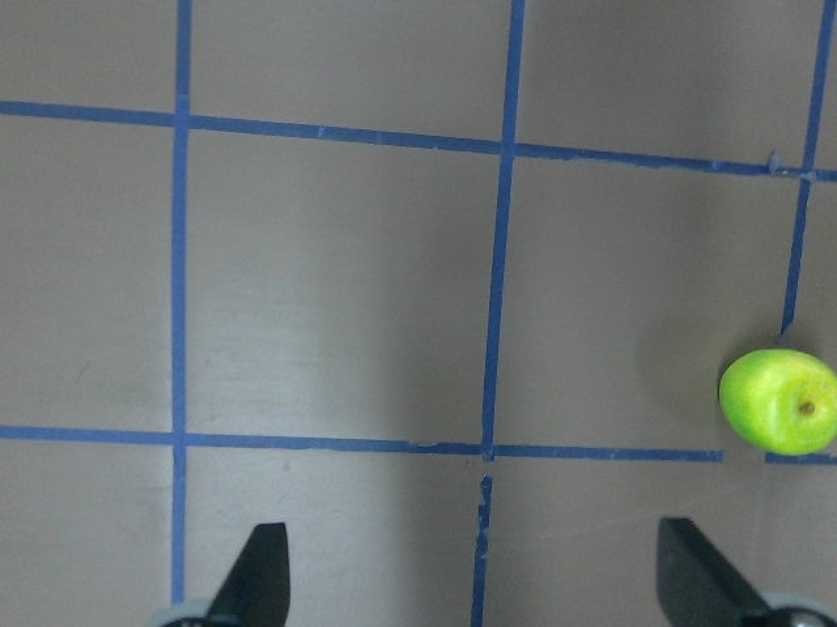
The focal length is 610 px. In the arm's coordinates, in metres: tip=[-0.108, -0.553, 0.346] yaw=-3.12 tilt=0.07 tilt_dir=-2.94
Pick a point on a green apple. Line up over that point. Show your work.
Green apple: at (777, 395)
Going straight down, the gripper lands at: (412, 347)
Gap right in the image ≈ 0.269 m
Gap up in the image ≈ -0.037 m
Image right, in the arm's axes = (cos(yaw), sin(yaw)) = (cos(-3.12), sin(-3.12)) = (-1.000, -0.022)
Image up, in the arm's axes = (-sin(yaw), cos(yaw)) = (0.022, -1.000)
Move = gap right · image right + gap up · image up = 0.269 · (-1.000, -0.022) + (-0.037) · (0.022, -1.000) = (-0.270, 0.031) m
New position = tip + move = (-0.108, -0.553) + (-0.270, 0.031) = (-0.378, -0.522) m
Length of the move = √((-0.270)² + 0.031²) = 0.272 m
Lined up before the move (within 0.02 m)? 0.272 ≥ 0.02, so no
